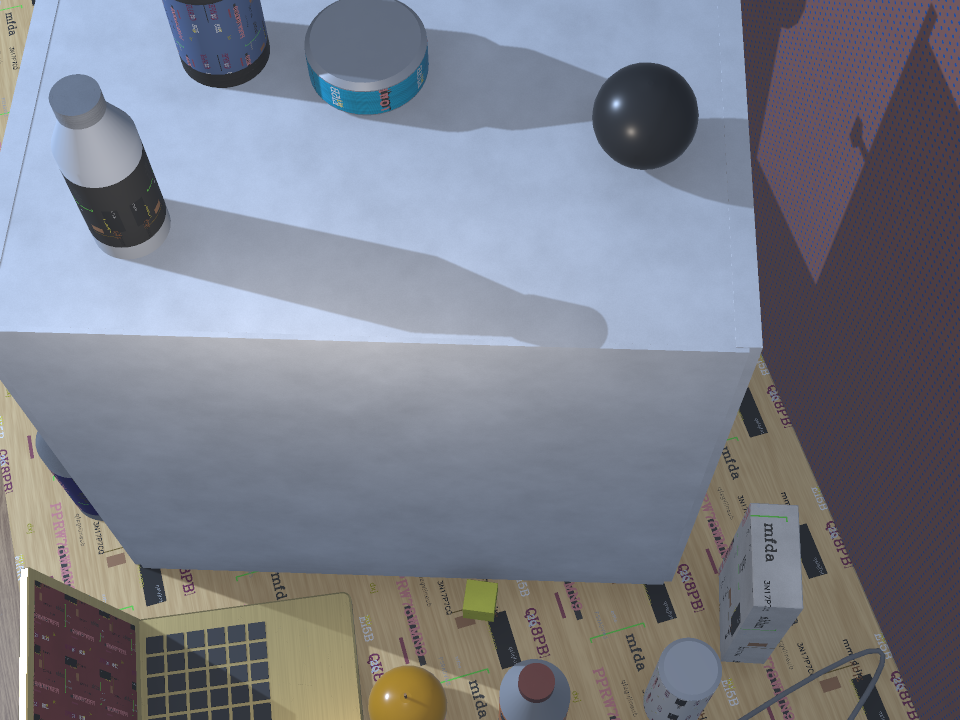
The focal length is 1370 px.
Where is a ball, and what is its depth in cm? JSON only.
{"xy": [645, 116], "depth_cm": 87.9}
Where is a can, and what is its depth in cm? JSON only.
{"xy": [682, 681], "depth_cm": 113.4}
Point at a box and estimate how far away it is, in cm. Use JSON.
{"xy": [760, 583], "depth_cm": 112.3}
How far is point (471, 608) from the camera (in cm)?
127.1
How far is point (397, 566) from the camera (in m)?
1.289
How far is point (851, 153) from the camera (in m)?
1.378
